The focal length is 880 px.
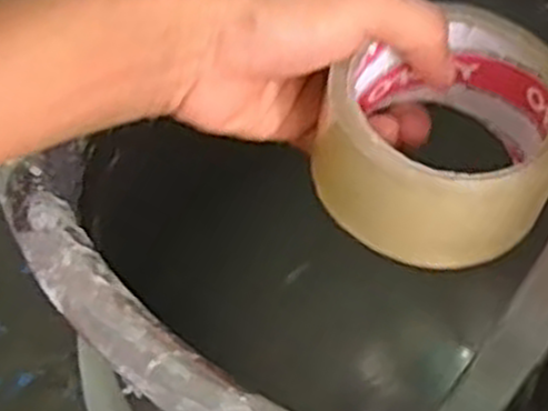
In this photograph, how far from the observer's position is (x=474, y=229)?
12.33 inches

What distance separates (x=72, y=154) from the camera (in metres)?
0.445

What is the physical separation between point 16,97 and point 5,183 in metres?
0.049

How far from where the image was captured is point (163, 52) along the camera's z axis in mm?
305

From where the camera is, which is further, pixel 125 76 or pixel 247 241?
pixel 247 241

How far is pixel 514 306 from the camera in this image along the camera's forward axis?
16.20 inches

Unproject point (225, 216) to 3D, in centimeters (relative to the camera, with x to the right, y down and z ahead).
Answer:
(-4.2, 0.9, 75.9)

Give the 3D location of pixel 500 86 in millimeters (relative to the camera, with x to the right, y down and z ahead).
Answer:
(93, -49, 358)

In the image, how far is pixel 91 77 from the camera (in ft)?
0.988

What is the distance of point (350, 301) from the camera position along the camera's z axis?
772 mm

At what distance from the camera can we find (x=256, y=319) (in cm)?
77.6

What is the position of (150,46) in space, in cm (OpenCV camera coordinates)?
(-4.2, -5.5, 30.2)

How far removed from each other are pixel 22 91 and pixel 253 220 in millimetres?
479

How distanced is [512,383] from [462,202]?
0.141 metres

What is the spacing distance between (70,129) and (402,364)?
0.394 m

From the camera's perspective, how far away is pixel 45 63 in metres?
0.293

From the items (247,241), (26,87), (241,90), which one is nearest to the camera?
(26,87)

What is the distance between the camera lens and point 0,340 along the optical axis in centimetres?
109.6

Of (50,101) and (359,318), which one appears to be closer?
(50,101)

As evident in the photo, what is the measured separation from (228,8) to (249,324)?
0.501 metres

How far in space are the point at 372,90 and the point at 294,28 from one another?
6.8 cm

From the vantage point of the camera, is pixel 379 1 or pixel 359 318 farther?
pixel 359 318

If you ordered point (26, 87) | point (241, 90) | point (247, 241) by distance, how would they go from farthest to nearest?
point (247, 241) → point (241, 90) → point (26, 87)
